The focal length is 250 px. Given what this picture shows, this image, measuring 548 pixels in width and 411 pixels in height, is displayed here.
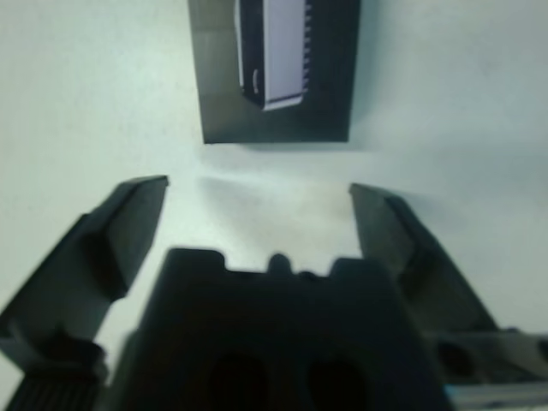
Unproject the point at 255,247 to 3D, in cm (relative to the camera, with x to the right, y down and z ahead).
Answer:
(-0.3, 2.2, 13.7)

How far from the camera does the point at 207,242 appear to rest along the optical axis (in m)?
0.142

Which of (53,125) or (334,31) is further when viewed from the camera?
(53,125)

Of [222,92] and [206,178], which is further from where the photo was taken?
[206,178]

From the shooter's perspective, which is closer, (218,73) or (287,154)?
(218,73)

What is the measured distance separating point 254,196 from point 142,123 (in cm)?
6.6

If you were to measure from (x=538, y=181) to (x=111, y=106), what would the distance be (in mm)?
197

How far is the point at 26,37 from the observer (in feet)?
0.392

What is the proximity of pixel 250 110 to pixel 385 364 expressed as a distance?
0.086 meters

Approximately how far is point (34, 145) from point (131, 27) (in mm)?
88

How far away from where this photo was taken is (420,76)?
9.8 centimetres

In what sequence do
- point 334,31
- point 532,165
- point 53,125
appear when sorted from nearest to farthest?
point 334,31
point 532,165
point 53,125

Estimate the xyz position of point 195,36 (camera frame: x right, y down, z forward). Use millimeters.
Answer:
(-23, -61, 90)

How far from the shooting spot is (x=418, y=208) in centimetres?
11.6

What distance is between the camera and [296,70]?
0.284 ft

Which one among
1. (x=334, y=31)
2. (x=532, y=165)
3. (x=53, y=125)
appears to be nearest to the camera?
(x=334, y=31)

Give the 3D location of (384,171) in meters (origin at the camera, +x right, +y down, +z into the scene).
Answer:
(0.055, -0.016, 0.113)

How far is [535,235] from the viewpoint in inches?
4.34

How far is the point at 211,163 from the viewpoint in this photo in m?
0.125

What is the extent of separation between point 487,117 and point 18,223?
0.856ft

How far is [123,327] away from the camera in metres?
0.175

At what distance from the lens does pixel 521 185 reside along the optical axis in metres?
0.105
